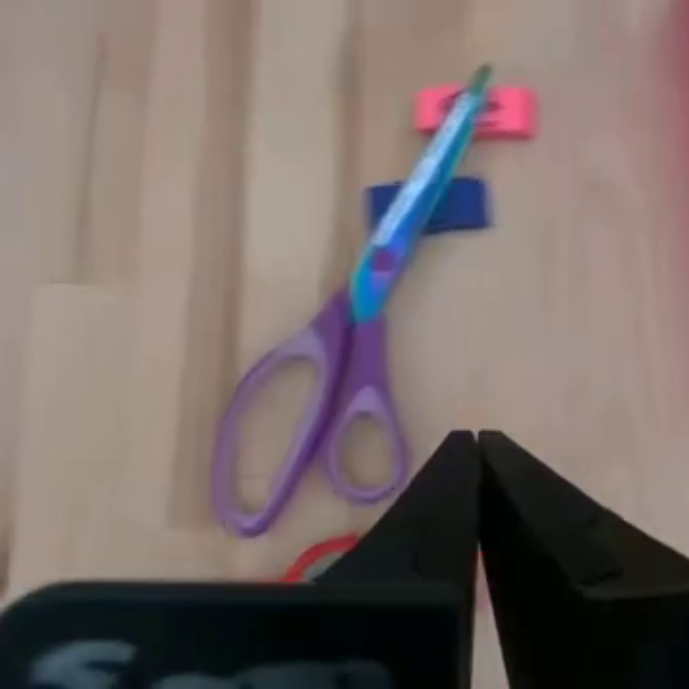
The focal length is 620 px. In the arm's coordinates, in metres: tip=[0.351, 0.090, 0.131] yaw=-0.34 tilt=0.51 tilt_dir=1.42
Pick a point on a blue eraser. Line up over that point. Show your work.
Blue eraser: pixel (462, 205)
Going straight down, the gripper lands at: (477, 445)
Gap right in the image ≈ -0.005 m
Gap up in the image ≈ 0.096 m
Image right, in the arm's axes = (cos(yaw), sin(yaw)) = (cos(-0.34), sin(-0.34)) = (0.943, -0.333)
Image up, in the arm's axes = (-sin(yaw), cos(yaw)) = (0.333, 0.943)
Move = gap right · image right + gap up · image up = -0.005 · (0.943, -0.333) + 0.096 · (0.333, 0.943) = (0.027, 0.092) m
Goal = tip + move = (0.351, 0.090) + (0.027, 0.092) = (0.378, 0.182) m
Length of the move = √(0.027² + 0.092²) = 0.096 m
Lined up before the move (within 0.02 m)? 0.096 ≥ 0.02, so no
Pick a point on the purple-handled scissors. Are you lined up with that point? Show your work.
Purple-handled scissors: pixel (316, 410)
Going straight down, the gripper lands at: (477, 445)
Gap right in the image ≈ -0.064 m
Gap up in the image ≈ 0.013 m
Image right, in the arm's axes = (cos(yaw), sin(yaw)) = (cos(-0.34), sin(-0.34)) = (0.943, -0.333)
Image up, in the arm's axes = (-sin(yaw), cos(yaw)) = (0.333, 0.943)
Move = gap right · image right + gap up · image up = -0.064 · (0.943, -0.333) + 0.013 · (0.333, 0.943) = (-0.056, 0.034) m
Goal = tip + move = (0.351, 0.090) + (-0.056, 0.034) = (0.295, 0.124) m
Length of the move = √((-0.056)² + 0.034²) = 0.066 m
Lined up (within 0.02 m)? 0.066 ≥ 0.02, so no
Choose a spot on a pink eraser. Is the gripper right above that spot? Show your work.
Pink eraser: pixel (511, 113)
Going straight down, the gripper lands at: (477, 445)
Gap right in the image ≈ 0.016 m
Gap up in the image ≈ 0.135 m
Image right, in the arm's axes = (cos(yaw), sin(yaw)) = (cos(-0.34), sin(-0.34)) = (0.943, -0.333)
Image up, in the arm's axes = (-sin(yaw), cos(yaw)) = (0.333, 0.943)
Move = gap right · image right + gap up · image up = 0.016 · (0.943, -0.333) + 0.135 · (0.333, 0.943) = (0.060, 0.122) m
Goal = tip + move = (0.351, 0.090) + (0.060, 0.122) = (0.411, 0.212) m
Length of the move = √(0.060² + 0.122²) = 0.136 m
Lined up (within 0.02 m)? 0.136 ≥ 0.02, so no
